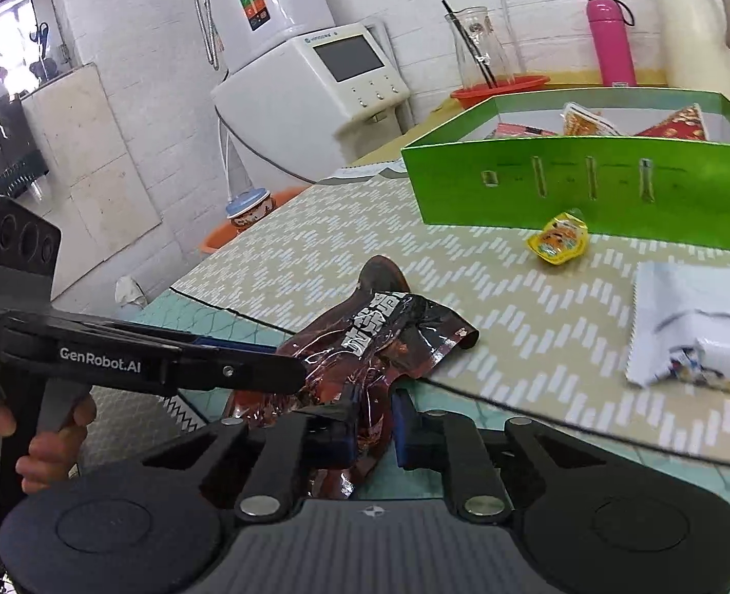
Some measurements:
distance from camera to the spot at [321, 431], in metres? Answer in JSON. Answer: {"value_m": 0.093}
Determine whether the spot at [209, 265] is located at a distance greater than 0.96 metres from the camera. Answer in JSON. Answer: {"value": false}
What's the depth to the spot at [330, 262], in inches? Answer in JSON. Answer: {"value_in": 12.9}
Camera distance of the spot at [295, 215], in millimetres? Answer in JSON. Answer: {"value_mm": 490}
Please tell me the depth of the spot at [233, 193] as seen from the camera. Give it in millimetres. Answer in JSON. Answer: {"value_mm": 1087}
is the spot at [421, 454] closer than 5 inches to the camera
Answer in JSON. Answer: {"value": true}
